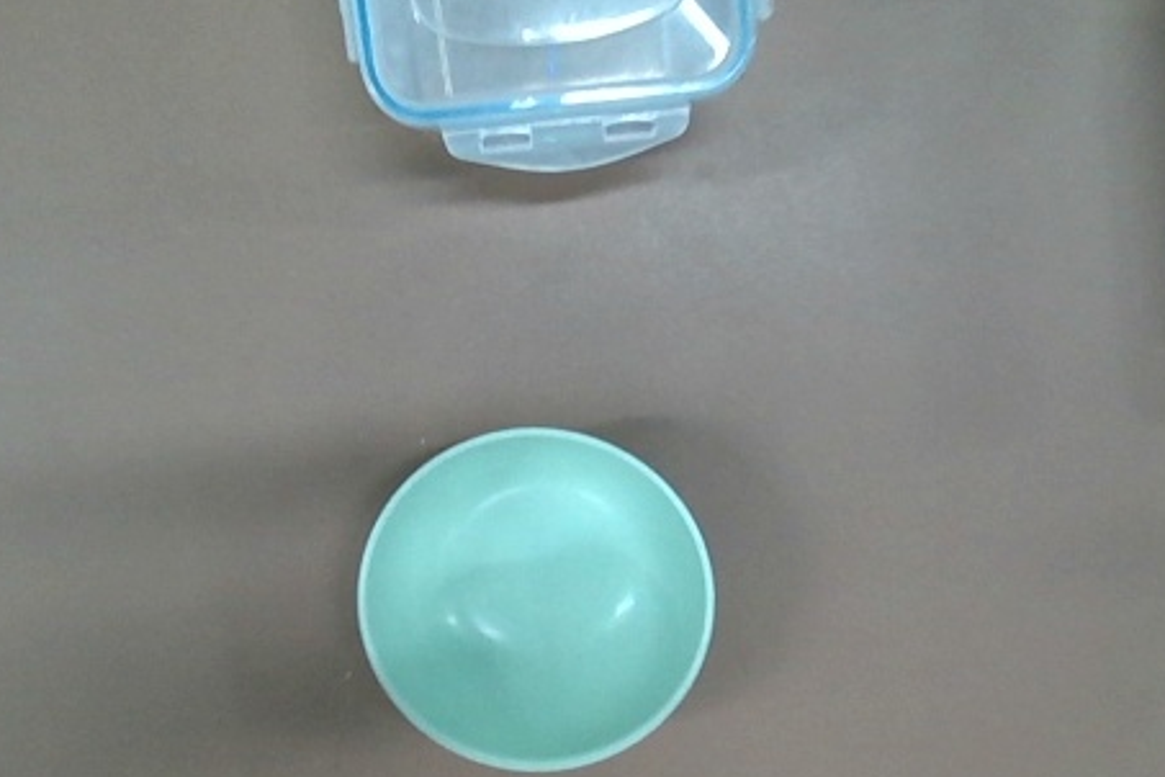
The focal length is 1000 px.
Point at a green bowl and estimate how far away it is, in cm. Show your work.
Location: (533, 569)
Edges: (358, 600), (713, 600)
Size in pixels = 713 - 358 = 355 px
Actual size ~ 13.9 cm
Distance = focal length * actual size / size in pixels = 1000 * 13.9 / 355 = 39.2 cm
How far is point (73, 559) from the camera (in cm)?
41.2
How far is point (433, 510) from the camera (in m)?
0.395
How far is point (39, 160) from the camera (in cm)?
38.3
